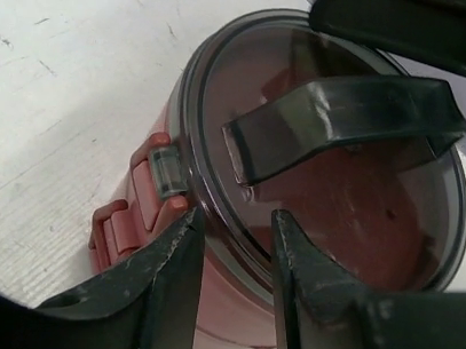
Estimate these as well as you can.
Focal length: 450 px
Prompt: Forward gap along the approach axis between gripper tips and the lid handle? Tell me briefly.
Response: 29 mm.

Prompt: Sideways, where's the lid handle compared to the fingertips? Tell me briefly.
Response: About 32 mm right, I think.

